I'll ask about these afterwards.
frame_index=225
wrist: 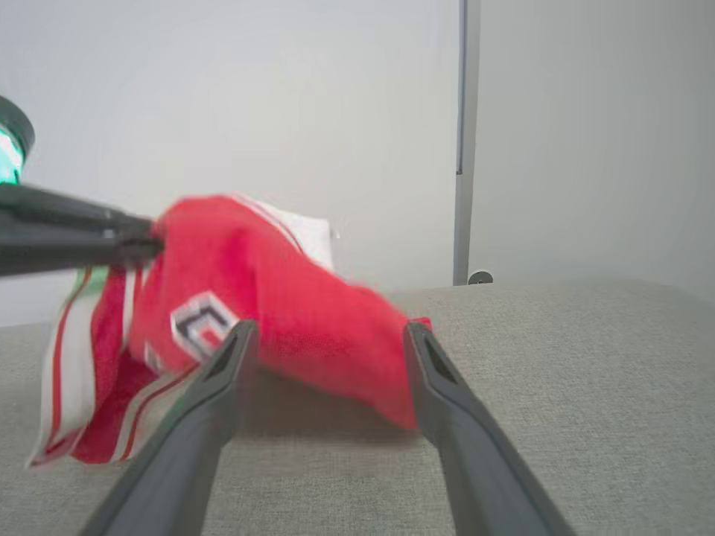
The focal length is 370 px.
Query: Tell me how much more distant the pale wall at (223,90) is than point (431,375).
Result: Approximately 433 millimetres
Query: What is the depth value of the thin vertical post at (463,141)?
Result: Approximately 566 millimetres
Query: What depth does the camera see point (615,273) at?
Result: Approximately 672 millimetres
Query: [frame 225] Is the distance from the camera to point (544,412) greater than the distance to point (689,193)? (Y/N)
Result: N
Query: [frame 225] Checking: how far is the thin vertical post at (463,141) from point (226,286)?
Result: Approximately 509 millimetres
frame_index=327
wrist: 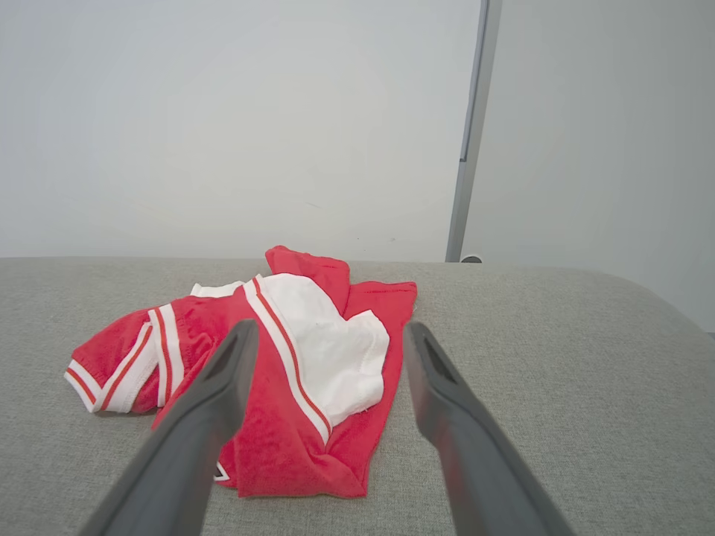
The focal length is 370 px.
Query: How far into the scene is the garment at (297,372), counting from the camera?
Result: Approximately 239 millimetres
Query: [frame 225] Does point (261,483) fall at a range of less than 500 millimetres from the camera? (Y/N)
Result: Y
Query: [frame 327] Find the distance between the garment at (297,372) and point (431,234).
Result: Approximately 504 millimetres
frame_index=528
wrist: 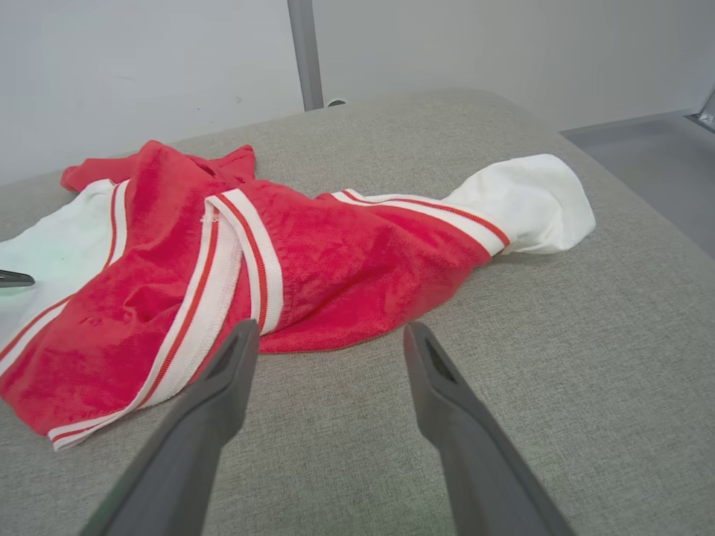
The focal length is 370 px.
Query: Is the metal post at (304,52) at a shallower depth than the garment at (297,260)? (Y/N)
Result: N
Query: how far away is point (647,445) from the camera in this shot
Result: Approximately 181 millimetres
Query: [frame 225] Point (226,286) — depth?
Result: Approximately 149 millimetres
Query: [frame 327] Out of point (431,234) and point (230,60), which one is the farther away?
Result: Point (431,234)
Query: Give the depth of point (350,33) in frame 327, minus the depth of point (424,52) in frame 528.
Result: -110 millimetres
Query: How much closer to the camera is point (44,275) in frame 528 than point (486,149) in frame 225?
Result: 340 millimetres
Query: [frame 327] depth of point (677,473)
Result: Approximately 232 millimetres
